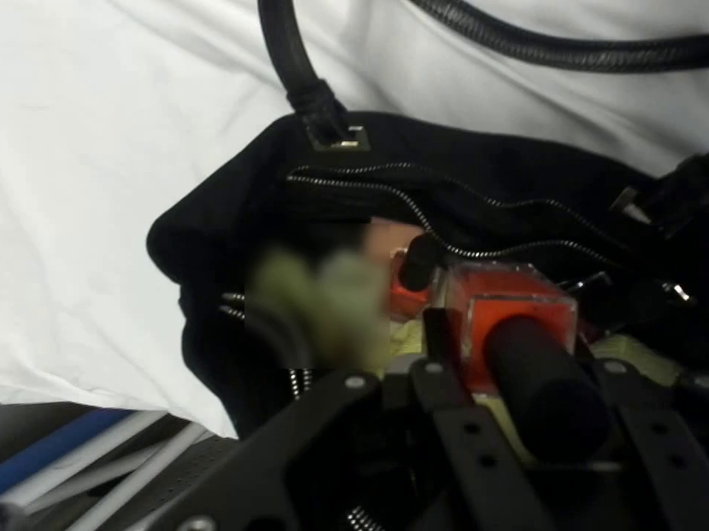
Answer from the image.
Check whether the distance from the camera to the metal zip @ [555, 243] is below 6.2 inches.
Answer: No.
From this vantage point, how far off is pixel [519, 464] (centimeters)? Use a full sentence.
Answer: Along the camera's viewing axis, pixel [519, 464] is 8.6 centimeters out.
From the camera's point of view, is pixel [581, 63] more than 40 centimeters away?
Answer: No.
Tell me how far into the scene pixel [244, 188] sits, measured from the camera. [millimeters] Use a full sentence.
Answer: Relative to the camera, pixel [244, 188] sits at a depth of 242 millimeters.
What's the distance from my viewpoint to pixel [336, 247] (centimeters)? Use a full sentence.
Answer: The camera is separated from pixel [336, 247] by 33.1 centimeters.
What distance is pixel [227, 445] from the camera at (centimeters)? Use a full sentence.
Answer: The estimated depth of pixel [227, 445] from the camera is 105.9 centimeters.
